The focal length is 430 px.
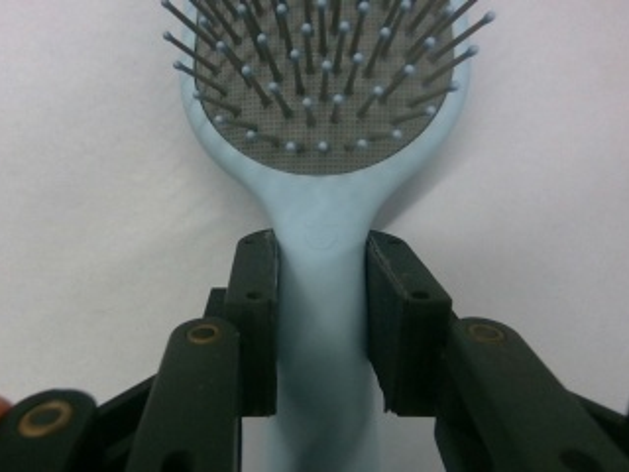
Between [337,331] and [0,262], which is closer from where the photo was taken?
[337,331]

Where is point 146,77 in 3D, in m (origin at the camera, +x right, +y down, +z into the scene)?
(-0.054, -0.051, 0.132)

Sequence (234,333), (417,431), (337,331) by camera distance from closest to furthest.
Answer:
(234,333) < (337,331) < (417,431)

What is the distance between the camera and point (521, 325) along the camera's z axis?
0.128m

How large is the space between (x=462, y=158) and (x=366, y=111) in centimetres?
5.1

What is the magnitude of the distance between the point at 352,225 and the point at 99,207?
8.4 centimetres

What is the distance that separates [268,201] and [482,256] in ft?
0.231

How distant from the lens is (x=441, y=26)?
0.293 ft

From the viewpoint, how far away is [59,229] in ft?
0.420

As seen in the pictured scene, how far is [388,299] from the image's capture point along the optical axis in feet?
0.266

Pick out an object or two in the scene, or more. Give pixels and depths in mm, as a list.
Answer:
- hairbrush (329,101): 92 mm

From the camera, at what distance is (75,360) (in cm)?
12.5

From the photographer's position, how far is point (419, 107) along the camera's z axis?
0.305 feet

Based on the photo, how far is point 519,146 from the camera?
132mm

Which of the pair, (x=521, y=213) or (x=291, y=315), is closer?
(x=291, y=315)

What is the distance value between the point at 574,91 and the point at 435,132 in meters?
0.068

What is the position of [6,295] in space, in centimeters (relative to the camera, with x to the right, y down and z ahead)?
(-9.7, 1.9, 12.6)

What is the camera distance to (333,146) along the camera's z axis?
93mm
